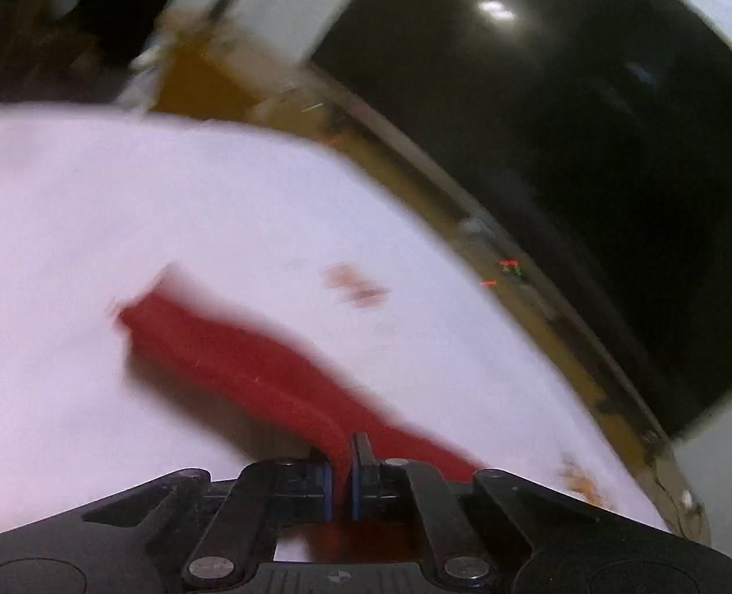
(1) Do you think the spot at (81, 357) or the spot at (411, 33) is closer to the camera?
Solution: The spot at (81, 357) sits closer.
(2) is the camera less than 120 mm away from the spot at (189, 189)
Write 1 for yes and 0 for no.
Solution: 0
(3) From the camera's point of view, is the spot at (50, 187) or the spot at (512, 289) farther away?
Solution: The spot at (512, 289) is farther.
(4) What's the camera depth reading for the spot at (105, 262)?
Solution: Close to 141 mm.
